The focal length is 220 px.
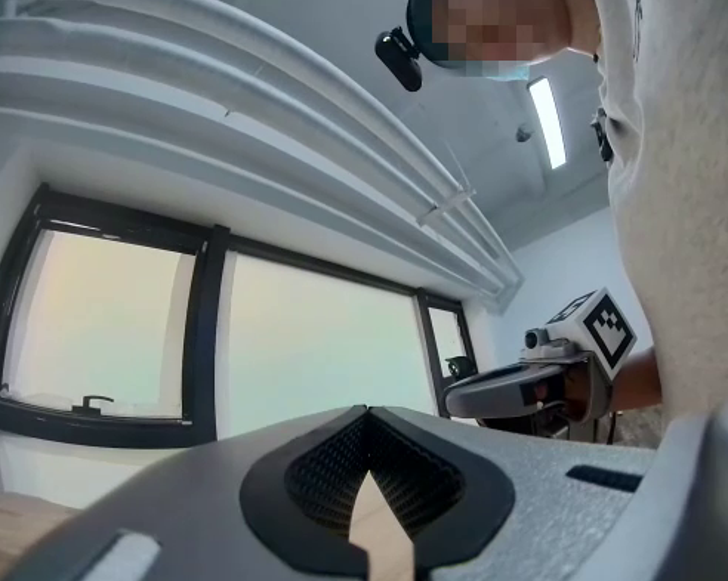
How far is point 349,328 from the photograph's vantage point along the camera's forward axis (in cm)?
141.3

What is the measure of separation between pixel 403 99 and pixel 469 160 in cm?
117.6

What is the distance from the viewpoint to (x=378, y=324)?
1606 millimetres

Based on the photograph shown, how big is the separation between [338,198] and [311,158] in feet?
0.996

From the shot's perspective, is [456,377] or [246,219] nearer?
[246,219]

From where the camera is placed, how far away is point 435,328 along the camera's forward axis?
2.079 m

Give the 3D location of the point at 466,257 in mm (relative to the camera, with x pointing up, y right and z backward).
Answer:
(333, 1030, -2122)

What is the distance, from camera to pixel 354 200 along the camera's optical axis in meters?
1.271

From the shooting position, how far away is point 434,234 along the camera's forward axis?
172.4 centimetres

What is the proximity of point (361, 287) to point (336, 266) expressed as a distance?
0.909ft

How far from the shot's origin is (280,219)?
0.990 metres

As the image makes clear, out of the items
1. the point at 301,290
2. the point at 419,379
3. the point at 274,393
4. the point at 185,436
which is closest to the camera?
the point at 185,436

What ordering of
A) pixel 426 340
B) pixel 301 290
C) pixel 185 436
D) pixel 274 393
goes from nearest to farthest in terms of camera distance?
pixel 185 436
pixel 274 393
pixel 301 290
pixel 426 340

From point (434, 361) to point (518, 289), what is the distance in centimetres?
213.8

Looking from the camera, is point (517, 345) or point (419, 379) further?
point (517, 345)

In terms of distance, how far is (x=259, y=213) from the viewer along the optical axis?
933 mm

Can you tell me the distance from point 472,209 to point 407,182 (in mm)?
546

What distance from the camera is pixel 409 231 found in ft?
5.309

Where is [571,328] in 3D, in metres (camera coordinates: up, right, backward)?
(-0.033, 0.185, -0.154)

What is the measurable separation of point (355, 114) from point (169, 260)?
0.992 meters

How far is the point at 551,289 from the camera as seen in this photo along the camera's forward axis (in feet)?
8.459

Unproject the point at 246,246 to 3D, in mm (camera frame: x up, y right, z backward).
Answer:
(229, -599, -1068)

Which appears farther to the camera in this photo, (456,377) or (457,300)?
(457,300)
